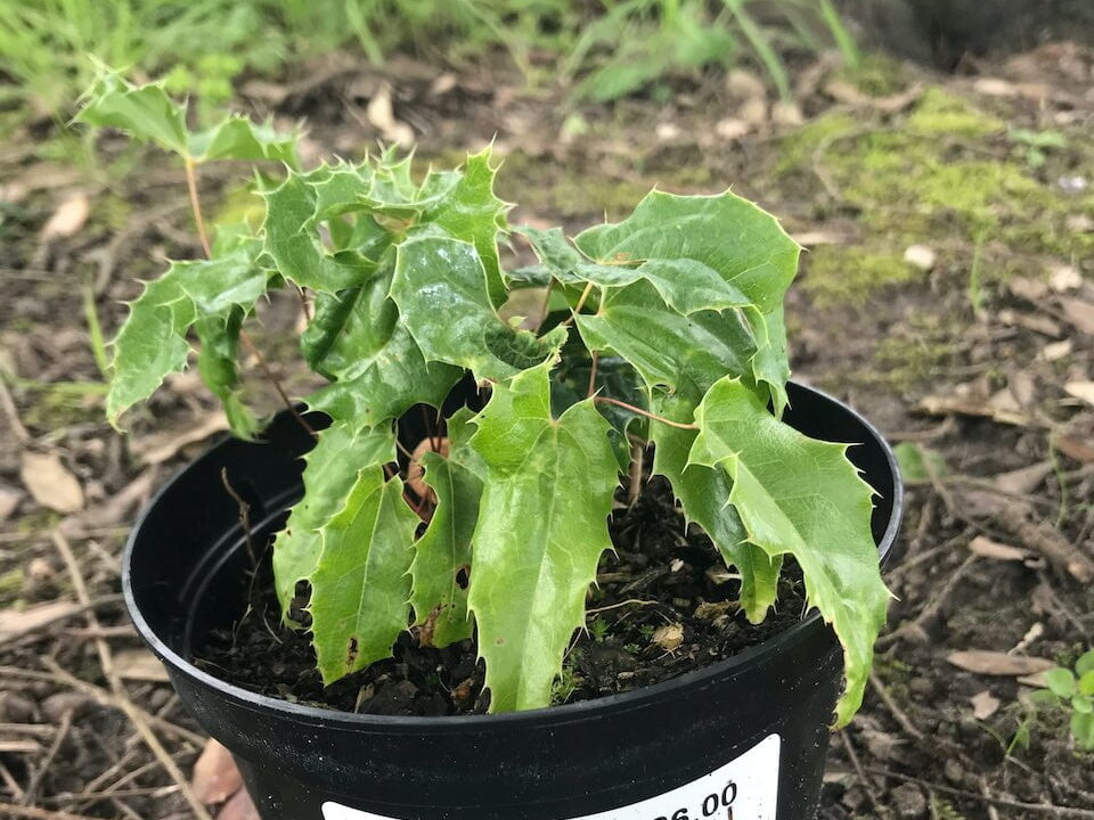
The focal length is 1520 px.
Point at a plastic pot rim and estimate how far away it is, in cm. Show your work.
Position in the image: (492, 719)
Endpoints: (179, 673), (891, 554)
Size in pixels = √((891 − 179)² + (673 − 554)²) = 722 px
Physical size ≈ 15.3 cm
Distance = focal length × physical size ÷ size in pixels = 1520 × 15.3 ÷ 722 = 32.2 cm
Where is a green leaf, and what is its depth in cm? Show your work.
Position in the image: (802, 518)
Endpoints: (724, 378), (860, 703)
Size in pixels = √((860 − 724)² + (703 − 378)²) = 352 px
Physical size ≈ 7.4 cm
Distance = focal length × physical size ÷ size in pixels = 1520 × 7.4 ÷ 352 = 32.0 cm
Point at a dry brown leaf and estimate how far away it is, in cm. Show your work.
Position in the image: (969, 409)
Endpoints: (920, 401), (1028, 419)
Size in pixels = √((1028 − 920)² + (419 − 401)²) = 109 px
Physical size ≈ 3.9 cm
Distance = focal length × physical size ÷ size in pixels = 1520 × 3.9 ÷ 109 = 54.4 cm
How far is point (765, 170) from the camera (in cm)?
71.1
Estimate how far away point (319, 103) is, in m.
0.791
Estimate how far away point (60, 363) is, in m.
0.612
